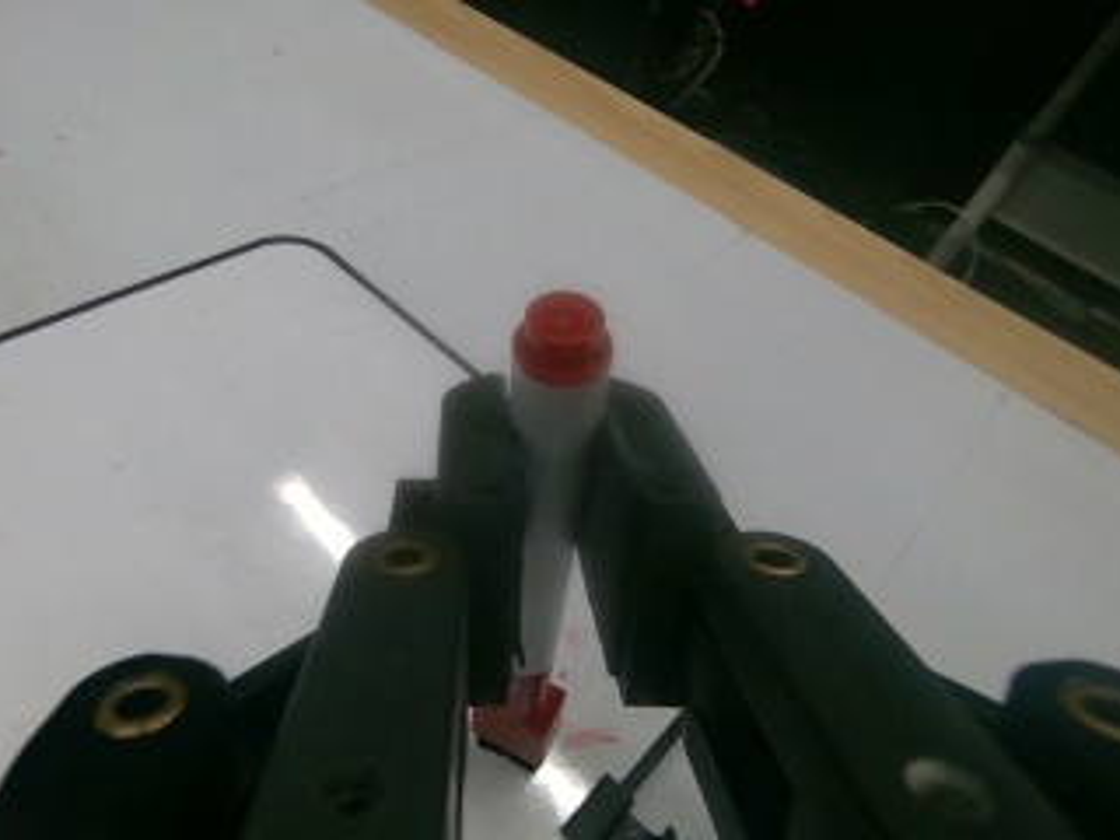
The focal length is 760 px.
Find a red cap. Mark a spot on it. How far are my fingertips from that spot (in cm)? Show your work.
Where the fingertips would meet: pixel (541, 464), depth ≈ 11.2 cm
Red cap: pixel (561, 341), depth ≈ 8.5 cm
Ahead = object depth − fingertip depth = 8.5 − 11.2 = -2.7 cm
Right of the fingertips ≈ 0.0 cm
Down from the fingertips ≈ -1.5 cm
Total distance = √(ahead² + right² + down²) = √((-2.7)² + 0.0² + (-1.5)²) = 3.1 cm
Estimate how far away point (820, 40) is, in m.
1.57
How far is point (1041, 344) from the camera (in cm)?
35.3
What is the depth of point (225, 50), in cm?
36.8
